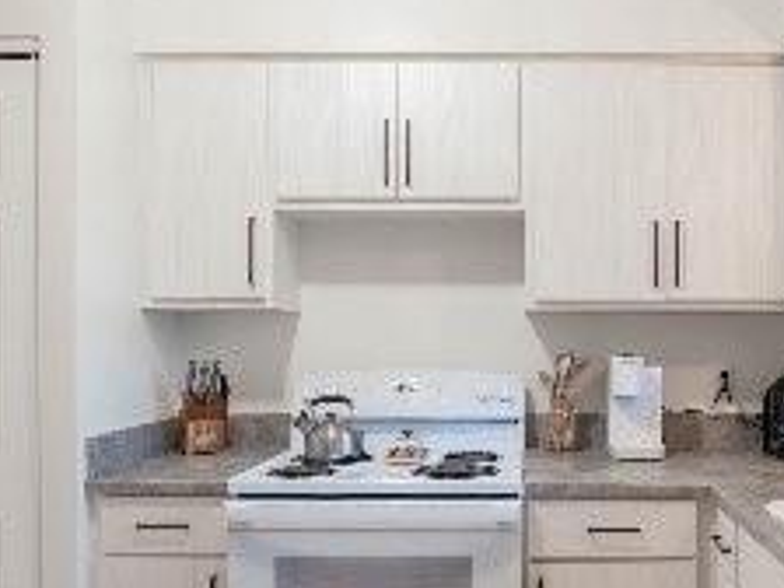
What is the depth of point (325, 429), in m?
2.748
